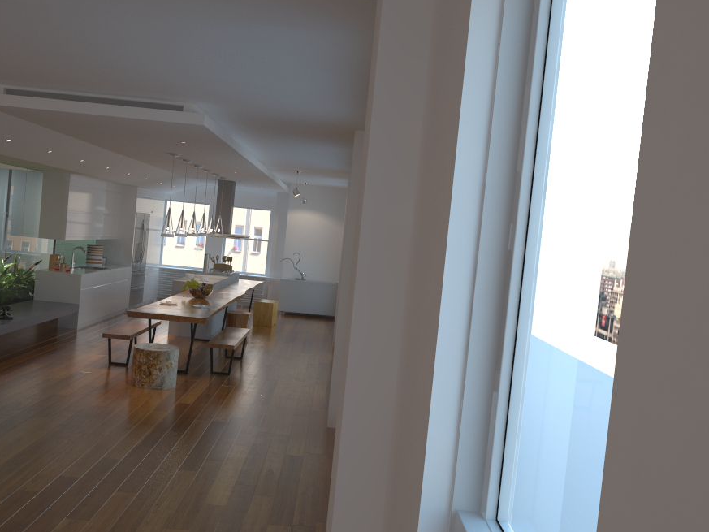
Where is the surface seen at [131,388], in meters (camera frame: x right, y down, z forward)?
(-2.27, 1.25, 7.30)

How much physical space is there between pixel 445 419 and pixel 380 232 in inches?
27.3

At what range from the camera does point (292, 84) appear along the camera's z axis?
15.3 feet

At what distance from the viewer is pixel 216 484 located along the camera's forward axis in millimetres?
4878

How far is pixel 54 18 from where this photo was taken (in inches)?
141

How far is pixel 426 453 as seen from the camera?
1.19 meters

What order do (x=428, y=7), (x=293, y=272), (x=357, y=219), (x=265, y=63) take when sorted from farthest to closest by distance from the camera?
(x=293, y=272) → (x=265, y=63) → (x=357, y=219) → (x=428, y=7)

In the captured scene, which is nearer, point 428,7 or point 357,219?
point 428,7

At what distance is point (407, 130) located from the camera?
5.84ft

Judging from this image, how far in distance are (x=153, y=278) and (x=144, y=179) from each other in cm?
317

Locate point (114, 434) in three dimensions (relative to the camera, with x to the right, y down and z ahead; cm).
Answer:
(-193, 135, 576)

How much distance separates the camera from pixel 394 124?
1778 millimetres

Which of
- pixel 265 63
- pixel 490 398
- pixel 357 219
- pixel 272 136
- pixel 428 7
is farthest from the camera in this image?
pixel 272 136

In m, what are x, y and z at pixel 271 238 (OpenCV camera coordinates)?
(-1.80, -0.60, 15.65)

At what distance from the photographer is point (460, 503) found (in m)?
1.19

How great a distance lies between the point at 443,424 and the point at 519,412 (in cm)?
16

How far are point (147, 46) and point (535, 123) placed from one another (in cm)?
336

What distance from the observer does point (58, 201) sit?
34.4 feet

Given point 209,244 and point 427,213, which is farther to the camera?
point 209,244

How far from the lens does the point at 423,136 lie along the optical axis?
5.61 ft

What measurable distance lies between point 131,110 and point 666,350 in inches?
228

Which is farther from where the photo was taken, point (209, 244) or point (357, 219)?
point (209, 244)

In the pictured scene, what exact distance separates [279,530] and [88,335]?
682 cm
